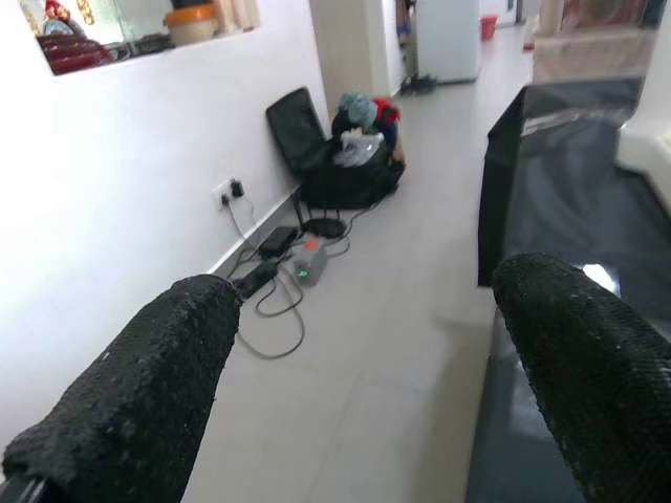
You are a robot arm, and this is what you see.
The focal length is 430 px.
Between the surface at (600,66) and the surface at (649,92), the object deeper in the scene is the surface at (600,66).
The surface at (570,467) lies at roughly 75 mm from the camera.
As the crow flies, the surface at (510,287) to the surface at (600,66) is 1193 mm.
